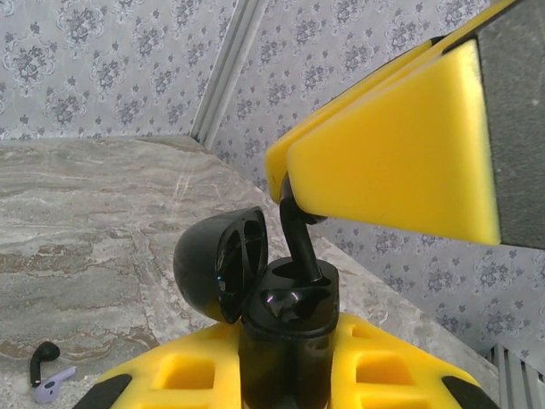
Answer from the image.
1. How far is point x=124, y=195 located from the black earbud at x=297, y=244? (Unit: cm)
Approximately 45.5 cm.
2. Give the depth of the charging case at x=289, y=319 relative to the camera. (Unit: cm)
Approximately 7.2 cm.
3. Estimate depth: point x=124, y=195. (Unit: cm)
Approximately 48.5 cm.
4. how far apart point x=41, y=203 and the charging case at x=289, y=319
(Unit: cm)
Approximately 42.9 cm.
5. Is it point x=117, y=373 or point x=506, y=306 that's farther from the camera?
Point x=506, y=306.
